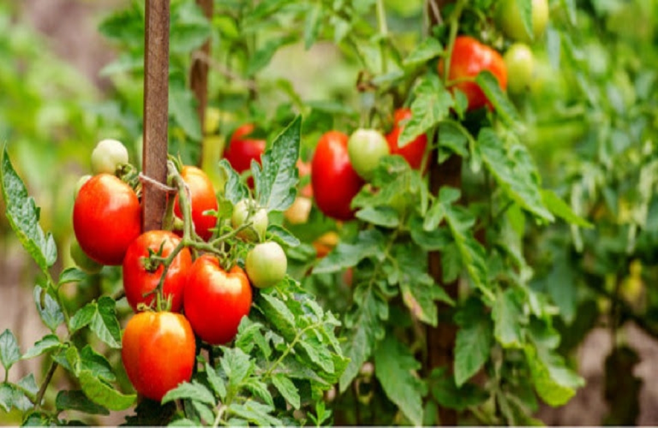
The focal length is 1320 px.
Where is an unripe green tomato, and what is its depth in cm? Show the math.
Pixel: (366, 151)
Edge pixels: (361, 177), (370, 129)
Apparent span = √((370 − 361)² + (177 − 129)²) = 49 px
Physical span ≈ 4.7 cm
Depth = focal length × physical span / apparent span = 1320 × 4.7 / 49 = 126.6 cm
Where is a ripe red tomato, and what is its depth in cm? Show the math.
Pixel: (106, 218)
Edge pixels: (105, 173), (107, 264)
Apparent span = √((107 − 105)² + (264 − 173)²) = 91 px
Physical span ≈ 7.0 cm
Depth = focal length × physical span / apparent span = 1320 × 7.0 / 91 = 101.5 cm
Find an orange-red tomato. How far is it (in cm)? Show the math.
Pixel: (158, 352)
Edge pixels: (154, 399), (161, 312)
Apparent span = √((161 − 154)² + (399 − 312)²) = 87 px
Physical span ≈ 6.5 cm
Depth = focal length × physical span / apparent span = 1320 × 6.5 / 87 = 98.6 cm
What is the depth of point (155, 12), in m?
1.034
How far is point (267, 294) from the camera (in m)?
1.037
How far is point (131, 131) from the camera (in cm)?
157.7
